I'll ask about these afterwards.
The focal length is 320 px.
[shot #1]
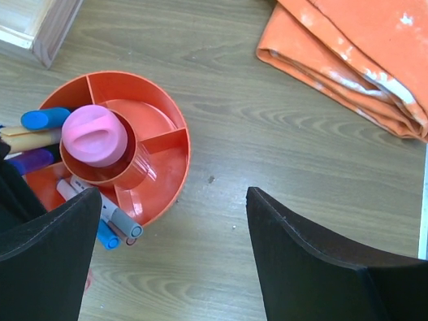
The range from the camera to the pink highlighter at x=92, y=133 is 22cm.
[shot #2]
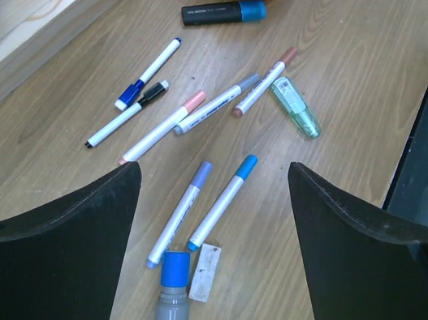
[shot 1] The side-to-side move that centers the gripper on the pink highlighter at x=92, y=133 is 6cm to the left.
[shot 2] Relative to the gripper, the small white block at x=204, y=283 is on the left.
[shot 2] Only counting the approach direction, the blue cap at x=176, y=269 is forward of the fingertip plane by 1cm.
